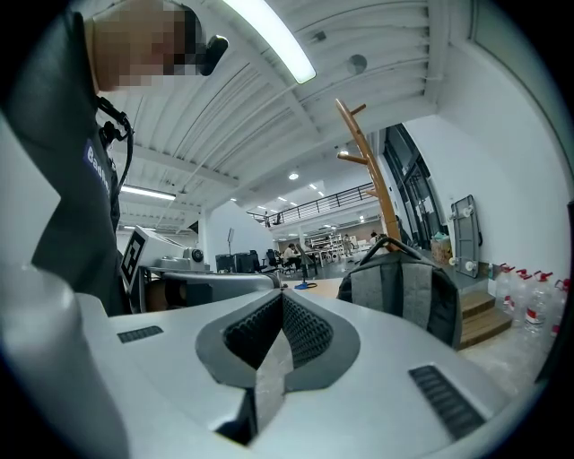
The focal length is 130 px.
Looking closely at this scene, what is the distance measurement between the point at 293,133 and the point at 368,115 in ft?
3.68

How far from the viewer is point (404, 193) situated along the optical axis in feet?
12.48

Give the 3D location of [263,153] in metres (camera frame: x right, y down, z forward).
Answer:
(-0.400, -1.271, 2.168)

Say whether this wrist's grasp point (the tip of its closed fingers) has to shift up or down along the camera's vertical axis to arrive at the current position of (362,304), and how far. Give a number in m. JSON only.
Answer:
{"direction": "down", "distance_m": 0.115}

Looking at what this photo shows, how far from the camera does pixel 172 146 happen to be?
150.3cm

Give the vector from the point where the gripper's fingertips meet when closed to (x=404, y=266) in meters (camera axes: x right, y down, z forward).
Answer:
(0.244, 0.027, 0.107)

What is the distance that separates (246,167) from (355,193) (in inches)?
160.58

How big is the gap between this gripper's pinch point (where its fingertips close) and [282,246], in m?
5.82

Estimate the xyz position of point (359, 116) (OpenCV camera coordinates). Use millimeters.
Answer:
(1029, -1554, 1463)

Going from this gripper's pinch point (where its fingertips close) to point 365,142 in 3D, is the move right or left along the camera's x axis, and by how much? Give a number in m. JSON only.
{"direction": "right", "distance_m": 0.254}

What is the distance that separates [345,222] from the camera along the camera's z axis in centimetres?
490.7

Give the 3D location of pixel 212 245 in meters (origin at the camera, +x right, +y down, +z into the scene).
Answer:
(-2.086, 0.516, 3.520)

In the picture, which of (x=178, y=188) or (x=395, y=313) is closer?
(x=395, y=313)

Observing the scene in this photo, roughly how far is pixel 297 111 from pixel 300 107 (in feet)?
0.22

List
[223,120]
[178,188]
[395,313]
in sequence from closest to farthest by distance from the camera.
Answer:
[395,313]
[223,120]
[178,188]

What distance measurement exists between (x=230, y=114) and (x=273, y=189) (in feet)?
12.62

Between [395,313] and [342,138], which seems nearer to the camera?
[395,313]

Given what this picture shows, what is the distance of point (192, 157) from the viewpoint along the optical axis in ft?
5.95

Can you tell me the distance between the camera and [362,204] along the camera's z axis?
4588mm

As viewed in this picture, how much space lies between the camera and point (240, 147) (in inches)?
75.59

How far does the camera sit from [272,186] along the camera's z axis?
511.0 centimetres

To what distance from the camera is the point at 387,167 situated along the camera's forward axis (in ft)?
13.99

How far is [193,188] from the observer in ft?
8.84

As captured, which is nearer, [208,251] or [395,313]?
[395,313]

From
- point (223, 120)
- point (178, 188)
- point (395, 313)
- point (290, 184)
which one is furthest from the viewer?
point (290, 184)

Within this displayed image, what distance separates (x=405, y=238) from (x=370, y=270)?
5355 millimetres

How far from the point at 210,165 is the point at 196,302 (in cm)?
268.3
